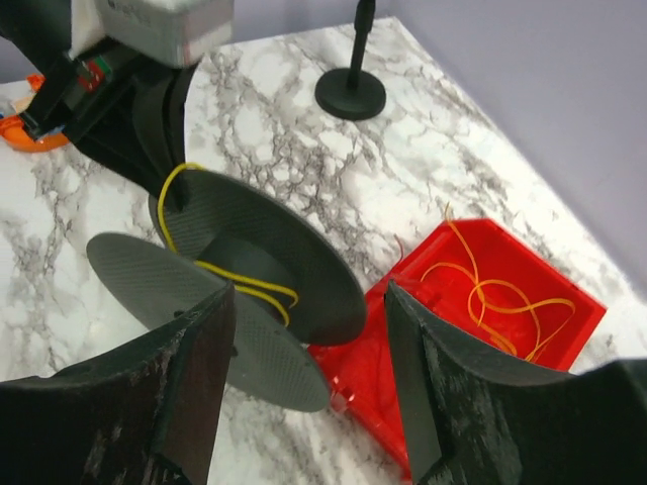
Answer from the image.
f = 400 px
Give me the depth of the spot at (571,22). Approx. 468 millimeters
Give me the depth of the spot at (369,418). Approx. 307 millimeters
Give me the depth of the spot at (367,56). Approx. 675 millimeters
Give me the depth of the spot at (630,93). Approx. 434 millimeters
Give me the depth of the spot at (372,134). Approx. 578 millimeters
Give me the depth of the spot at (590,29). Approx. 450 millimeters
